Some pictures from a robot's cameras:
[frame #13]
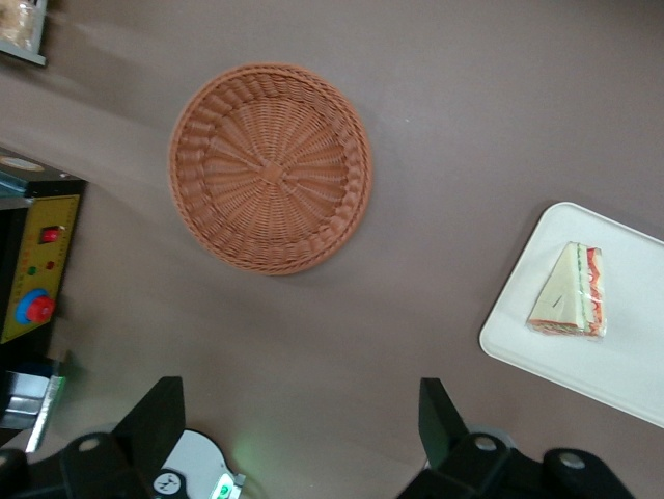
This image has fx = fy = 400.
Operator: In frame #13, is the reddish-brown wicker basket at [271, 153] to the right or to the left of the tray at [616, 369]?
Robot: left
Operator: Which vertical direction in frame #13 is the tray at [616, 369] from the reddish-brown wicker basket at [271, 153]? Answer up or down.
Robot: down
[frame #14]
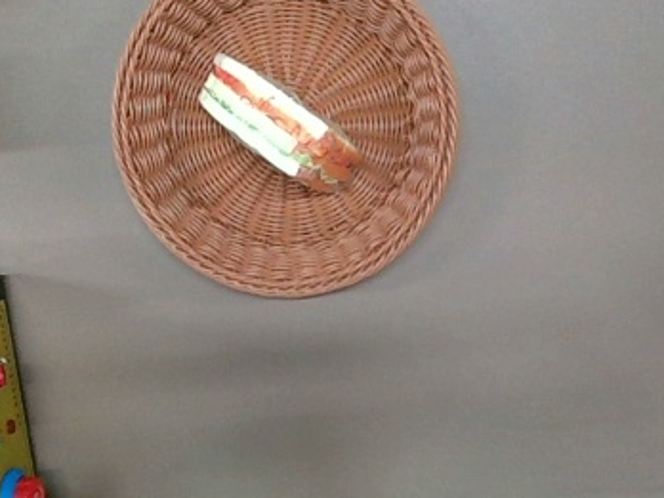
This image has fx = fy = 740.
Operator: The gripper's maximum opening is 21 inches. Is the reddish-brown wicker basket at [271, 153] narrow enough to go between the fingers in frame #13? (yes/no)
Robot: yes
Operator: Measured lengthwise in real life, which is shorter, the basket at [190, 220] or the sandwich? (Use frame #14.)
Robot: the sandwich
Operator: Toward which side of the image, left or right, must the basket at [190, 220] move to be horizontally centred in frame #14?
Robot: right
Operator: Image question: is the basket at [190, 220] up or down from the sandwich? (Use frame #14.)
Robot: down
